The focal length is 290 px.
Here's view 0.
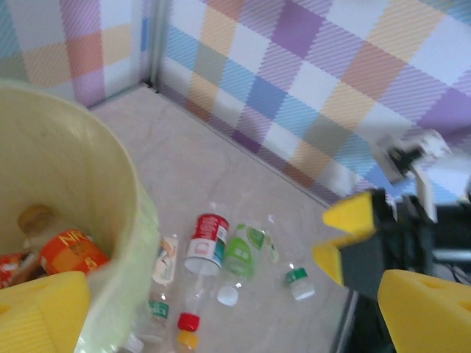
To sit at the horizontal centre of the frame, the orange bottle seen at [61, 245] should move right.
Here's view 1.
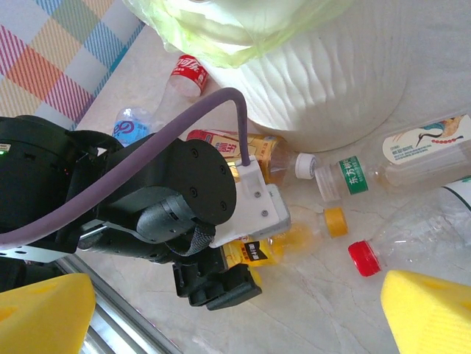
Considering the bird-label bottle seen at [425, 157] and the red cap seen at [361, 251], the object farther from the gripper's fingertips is the bird-label bottle.
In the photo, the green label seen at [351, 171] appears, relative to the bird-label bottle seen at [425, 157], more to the left.
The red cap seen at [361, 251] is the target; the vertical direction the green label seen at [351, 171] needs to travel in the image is down.
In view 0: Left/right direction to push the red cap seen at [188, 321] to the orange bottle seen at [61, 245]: left.
